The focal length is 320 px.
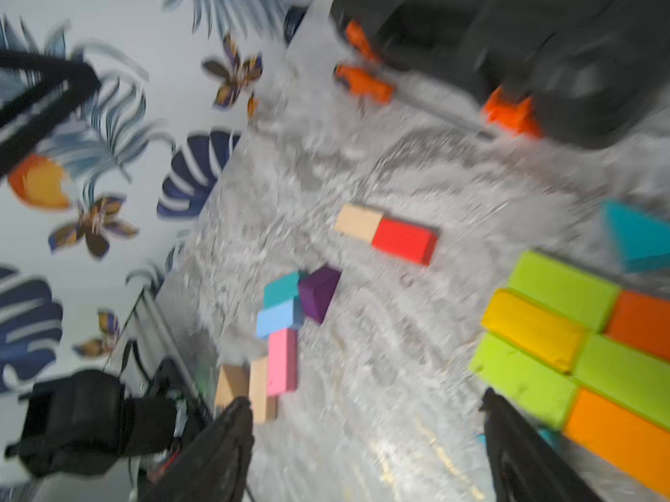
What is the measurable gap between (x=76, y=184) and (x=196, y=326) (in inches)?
11.89

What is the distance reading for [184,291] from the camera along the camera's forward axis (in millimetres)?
563

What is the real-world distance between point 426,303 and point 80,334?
0.649 m

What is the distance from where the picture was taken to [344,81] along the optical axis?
42.7 cm

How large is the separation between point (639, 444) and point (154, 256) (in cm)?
72.3

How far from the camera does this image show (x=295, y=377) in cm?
34.8

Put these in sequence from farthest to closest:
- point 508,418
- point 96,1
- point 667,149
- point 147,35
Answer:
point 147,35 > point 96,1 > point 667,149 > point 508,418

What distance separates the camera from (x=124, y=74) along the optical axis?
0.552 metres

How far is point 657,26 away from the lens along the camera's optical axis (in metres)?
0.150

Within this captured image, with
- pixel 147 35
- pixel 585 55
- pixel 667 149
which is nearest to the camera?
pixel 585 55

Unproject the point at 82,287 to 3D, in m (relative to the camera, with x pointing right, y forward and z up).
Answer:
(-0.434, 0.618, -0.057)

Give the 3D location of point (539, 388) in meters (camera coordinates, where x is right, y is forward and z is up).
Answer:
(0.128, 0.192, -0.080)

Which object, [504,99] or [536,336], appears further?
[504,99]

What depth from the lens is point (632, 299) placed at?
172mm

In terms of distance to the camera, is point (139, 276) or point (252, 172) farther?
point (139, 276)

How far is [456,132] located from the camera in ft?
1.001

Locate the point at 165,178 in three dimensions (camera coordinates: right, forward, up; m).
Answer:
(-0.312, 0.636, 0.129)

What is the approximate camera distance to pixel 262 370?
365 mm

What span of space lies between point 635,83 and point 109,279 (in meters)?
0.758

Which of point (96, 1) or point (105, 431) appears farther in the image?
point (96, 1)

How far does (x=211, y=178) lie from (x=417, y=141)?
48.8 centimetres

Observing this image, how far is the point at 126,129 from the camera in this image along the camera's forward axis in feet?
1.896

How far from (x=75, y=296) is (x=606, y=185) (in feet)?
2.512
